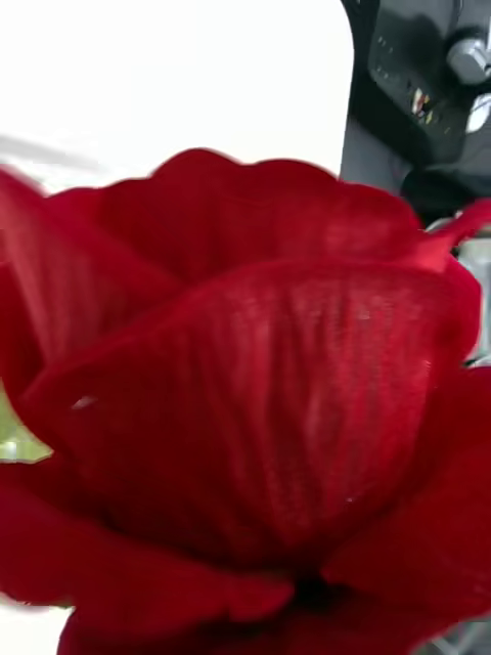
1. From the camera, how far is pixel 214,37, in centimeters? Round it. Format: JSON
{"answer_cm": 28}
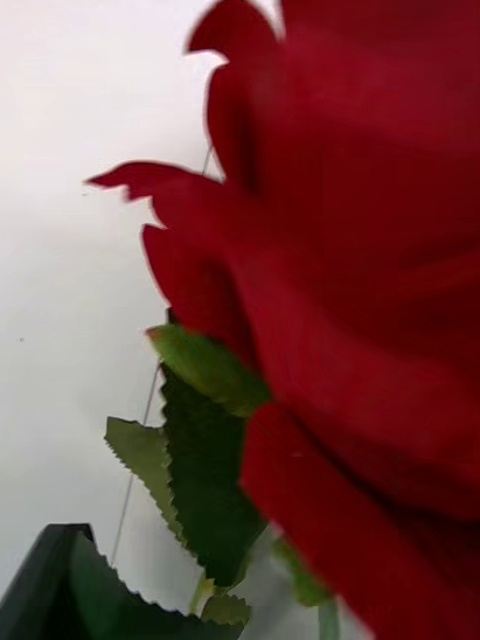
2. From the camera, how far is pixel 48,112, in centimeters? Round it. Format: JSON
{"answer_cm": 12}
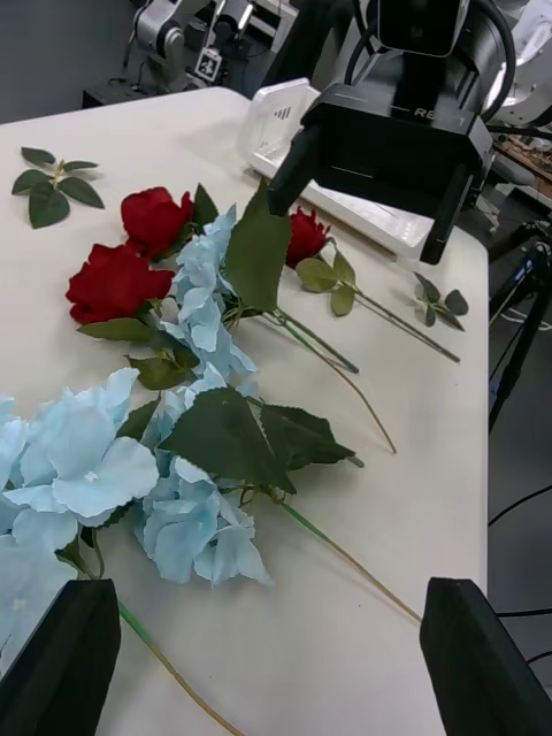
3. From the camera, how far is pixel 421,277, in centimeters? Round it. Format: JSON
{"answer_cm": 74}
